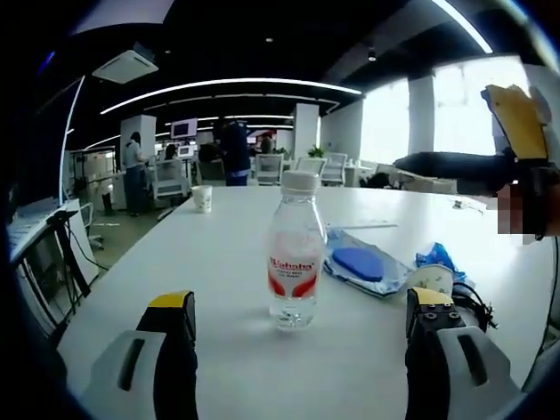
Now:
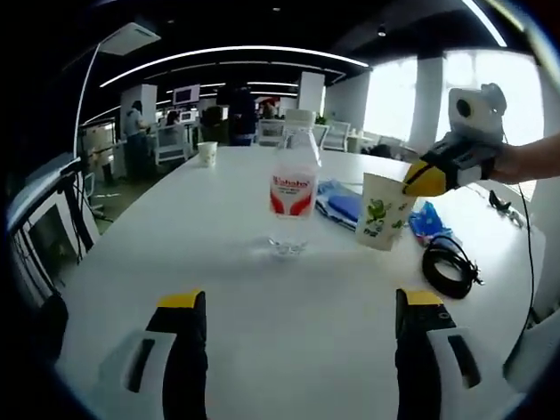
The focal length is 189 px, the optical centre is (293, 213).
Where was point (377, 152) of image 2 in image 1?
[375, 181]
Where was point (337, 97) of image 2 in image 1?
[333, 127]
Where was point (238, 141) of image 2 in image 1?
[235, 179]
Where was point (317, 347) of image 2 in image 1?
out of view
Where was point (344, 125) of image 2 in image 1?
[342, 156]
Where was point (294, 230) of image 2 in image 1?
[297, 309]
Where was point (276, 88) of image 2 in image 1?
[272, 121]
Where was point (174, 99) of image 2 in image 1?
[172, 132]
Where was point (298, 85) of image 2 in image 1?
[294, 117]
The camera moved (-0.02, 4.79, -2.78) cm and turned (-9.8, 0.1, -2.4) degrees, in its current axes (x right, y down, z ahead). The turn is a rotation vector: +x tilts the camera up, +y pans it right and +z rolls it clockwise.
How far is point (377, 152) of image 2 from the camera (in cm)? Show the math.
In image 1: (375, 181)
Lens distortion: too large to triangulate
Depth by eye ≈ 251.7 cm
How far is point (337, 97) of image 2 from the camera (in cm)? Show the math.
In image 1: (333, 127)
Lens distortion: too large to triangulate
Depth by eye ≈ 504.6 cm
